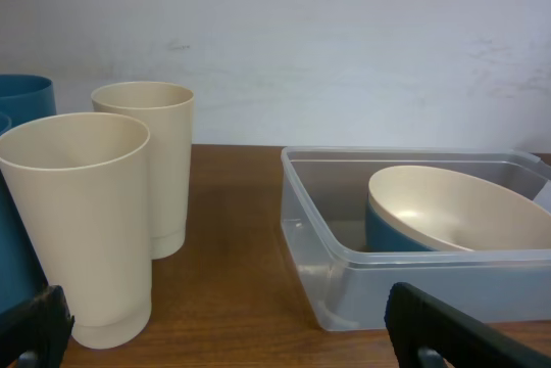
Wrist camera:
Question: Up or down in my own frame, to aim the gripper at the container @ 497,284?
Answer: Down

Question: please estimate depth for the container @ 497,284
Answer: 259 mm

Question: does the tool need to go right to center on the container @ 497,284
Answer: Yes

